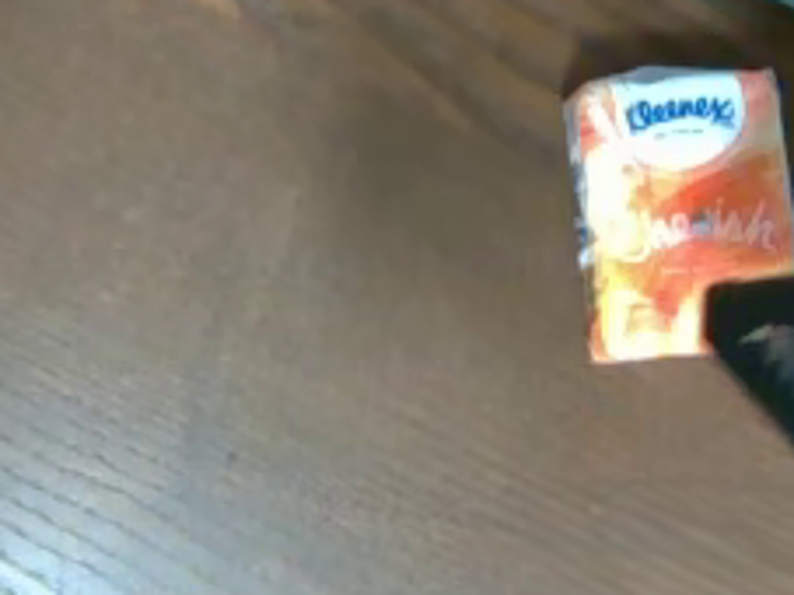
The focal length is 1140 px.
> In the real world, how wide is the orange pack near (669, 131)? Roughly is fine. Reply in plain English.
Around 56 mm, I'd say.
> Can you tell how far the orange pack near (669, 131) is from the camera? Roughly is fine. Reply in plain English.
It's roughly 298 mm from the lens.
